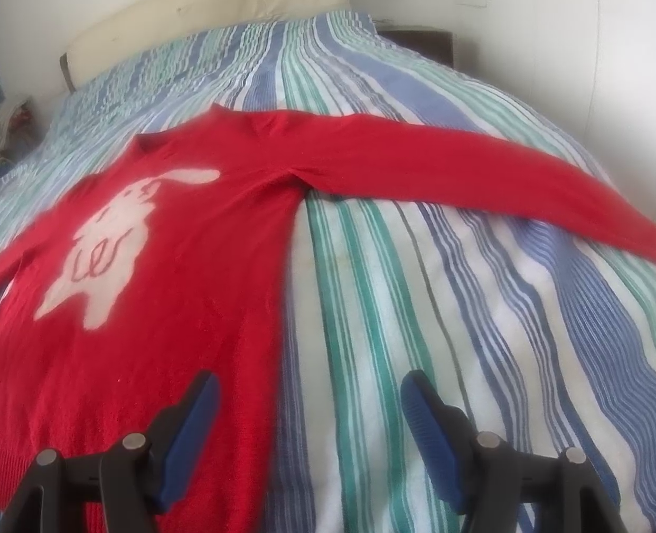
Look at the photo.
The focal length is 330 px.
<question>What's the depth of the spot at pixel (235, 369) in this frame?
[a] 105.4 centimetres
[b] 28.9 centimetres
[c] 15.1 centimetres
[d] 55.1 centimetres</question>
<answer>[c] 15.1 centimetres</answer>
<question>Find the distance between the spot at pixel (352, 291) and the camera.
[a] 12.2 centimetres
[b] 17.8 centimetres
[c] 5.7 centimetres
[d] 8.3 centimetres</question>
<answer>[b] 17.8 centimetres</answer>
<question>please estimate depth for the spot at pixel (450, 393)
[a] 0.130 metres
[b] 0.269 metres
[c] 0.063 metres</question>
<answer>[a] 0.130 metres</answer>
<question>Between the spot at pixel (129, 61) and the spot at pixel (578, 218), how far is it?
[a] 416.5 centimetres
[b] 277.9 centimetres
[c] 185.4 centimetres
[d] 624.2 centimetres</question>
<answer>[c] 185.4 centimetres</answer>
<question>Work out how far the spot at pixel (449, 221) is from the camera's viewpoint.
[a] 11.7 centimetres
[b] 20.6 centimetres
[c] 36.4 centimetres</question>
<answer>[b] 20.6 centimetres</answer>
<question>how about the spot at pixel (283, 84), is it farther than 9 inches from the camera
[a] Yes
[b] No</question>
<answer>[a] Yes</answer>
